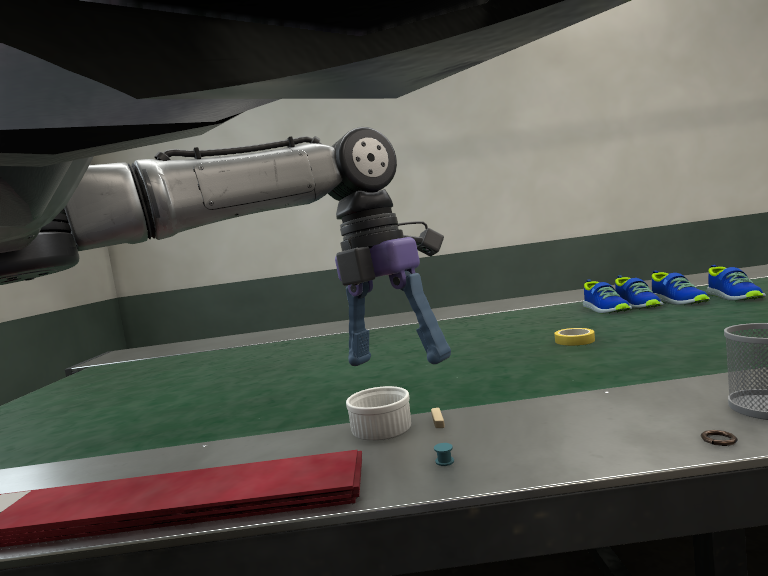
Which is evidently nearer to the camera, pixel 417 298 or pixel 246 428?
pixel 417 298

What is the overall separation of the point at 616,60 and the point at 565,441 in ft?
9.21

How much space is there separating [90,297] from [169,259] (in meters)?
0.45

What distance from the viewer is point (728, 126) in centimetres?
273.1

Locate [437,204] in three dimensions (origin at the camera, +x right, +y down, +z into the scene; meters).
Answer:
(0.311, -0.485, 2.744)

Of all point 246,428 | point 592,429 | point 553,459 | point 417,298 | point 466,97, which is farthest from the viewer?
point 466,97

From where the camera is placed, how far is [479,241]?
2.77m

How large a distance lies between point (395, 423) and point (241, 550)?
241mm

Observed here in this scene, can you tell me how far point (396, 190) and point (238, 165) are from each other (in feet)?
7.71

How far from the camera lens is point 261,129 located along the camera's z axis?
268.5cm

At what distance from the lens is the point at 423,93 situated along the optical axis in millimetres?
2682

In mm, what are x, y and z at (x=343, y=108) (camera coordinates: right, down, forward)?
(-230, -1019, 2682)

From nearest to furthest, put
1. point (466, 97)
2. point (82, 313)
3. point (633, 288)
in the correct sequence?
point (633, 288), point (82, 313), point (466, 97)

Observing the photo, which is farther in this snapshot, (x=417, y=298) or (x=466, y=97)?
(x=466, y=97)

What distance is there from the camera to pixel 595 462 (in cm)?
50.7

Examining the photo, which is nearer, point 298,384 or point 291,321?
point 298,384

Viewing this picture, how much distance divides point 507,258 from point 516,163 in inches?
21.62

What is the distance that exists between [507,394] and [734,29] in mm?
3096

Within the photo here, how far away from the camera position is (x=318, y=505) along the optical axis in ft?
1.60

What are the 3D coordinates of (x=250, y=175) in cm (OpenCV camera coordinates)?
(-12.4, -10.4, 43.8)

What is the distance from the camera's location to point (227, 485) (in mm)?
522

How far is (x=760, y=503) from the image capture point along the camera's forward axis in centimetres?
48.2

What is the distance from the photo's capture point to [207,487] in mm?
523
